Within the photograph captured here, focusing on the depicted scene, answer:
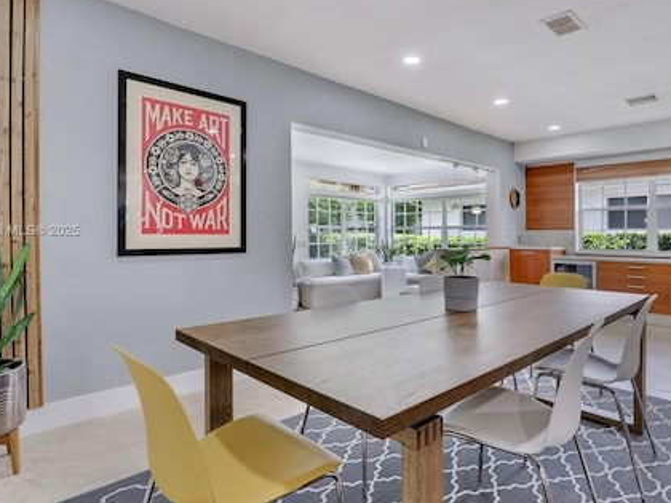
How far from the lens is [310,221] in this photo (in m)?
9.08

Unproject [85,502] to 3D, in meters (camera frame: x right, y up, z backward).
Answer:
(-1.05, -1.06, -2.05)

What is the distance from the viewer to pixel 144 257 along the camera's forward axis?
120 inches

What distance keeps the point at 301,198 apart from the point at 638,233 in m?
5.91

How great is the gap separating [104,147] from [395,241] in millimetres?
8055

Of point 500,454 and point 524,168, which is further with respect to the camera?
point 524,168

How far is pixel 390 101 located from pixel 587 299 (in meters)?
2.99

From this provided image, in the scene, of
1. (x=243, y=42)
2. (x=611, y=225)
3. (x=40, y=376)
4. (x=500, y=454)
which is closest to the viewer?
(x=500, y=454)

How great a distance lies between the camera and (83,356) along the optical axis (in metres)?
2.85

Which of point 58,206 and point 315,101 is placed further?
point 315,101

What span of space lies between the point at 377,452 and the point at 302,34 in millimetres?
2735

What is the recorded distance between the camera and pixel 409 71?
364cm

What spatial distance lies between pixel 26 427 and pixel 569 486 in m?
2.91

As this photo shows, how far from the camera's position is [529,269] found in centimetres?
605

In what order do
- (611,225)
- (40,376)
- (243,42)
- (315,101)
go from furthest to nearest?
(611,225) → (315,101) → (243,42) → (40,376)

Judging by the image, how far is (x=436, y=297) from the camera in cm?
257

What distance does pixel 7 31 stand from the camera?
2544mm

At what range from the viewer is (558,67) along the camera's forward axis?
3.39 meters

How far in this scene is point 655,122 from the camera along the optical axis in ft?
16.2

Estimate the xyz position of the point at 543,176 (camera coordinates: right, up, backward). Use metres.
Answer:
(3.31, 1.19, -6.46)

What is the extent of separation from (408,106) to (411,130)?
0.87 feet

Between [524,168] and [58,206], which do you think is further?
[524,168]

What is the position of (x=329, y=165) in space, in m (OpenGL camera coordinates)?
(-0.07, 1.84, -9.16)
